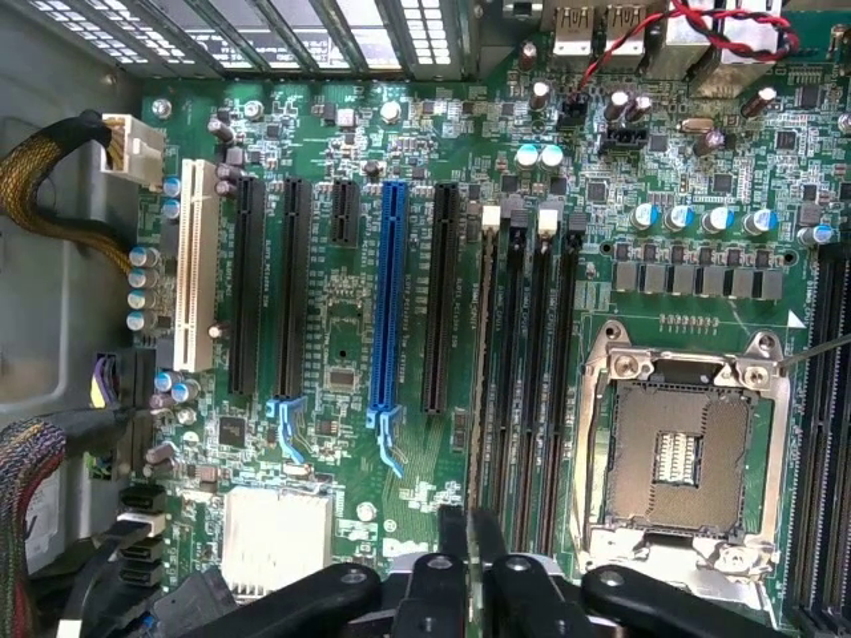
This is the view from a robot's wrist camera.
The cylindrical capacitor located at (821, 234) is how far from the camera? 7.3 in
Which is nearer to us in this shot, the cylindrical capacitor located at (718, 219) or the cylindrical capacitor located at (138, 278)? the cylindrical capacitor located at (718, 219)
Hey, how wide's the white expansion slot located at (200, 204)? 0.6 in
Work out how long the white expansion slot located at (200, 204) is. 3.3 in
